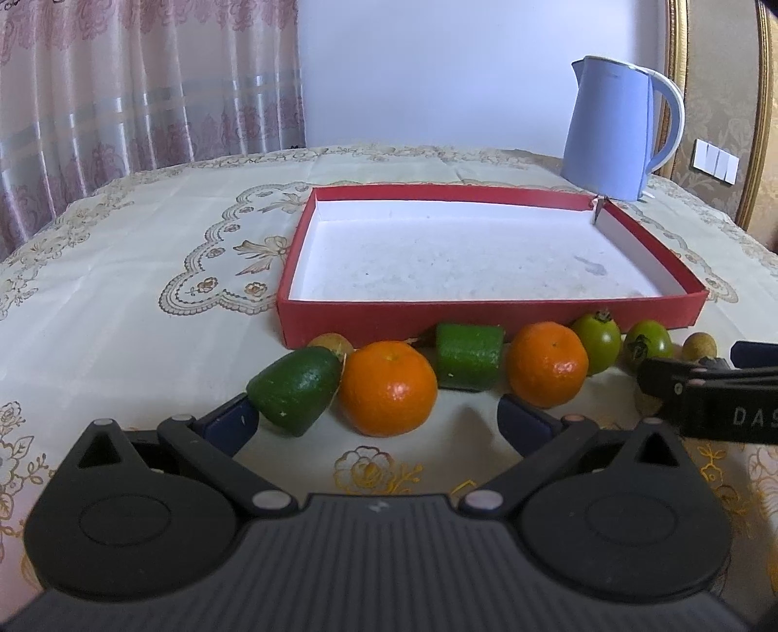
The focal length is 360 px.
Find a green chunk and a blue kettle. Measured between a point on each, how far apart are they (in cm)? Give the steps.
Green chunk: pixel (468, 349), depth ≈ 16.6 cm
Blue kettle: pixel (609, 148), depth ≈ 43.6 cm
Offset across the image ≈ 41.0 cm
Depth offset = 43.6 − 16.6 = 27.0 cm
Distance = √(offset across the image² + depth offset²) = √(41.0² + 27.0²) = 49.1 cm
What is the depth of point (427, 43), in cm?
92.4
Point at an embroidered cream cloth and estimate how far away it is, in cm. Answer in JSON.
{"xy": [136, 310], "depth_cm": 22.9}
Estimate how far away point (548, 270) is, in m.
0.27
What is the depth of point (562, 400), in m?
0.16
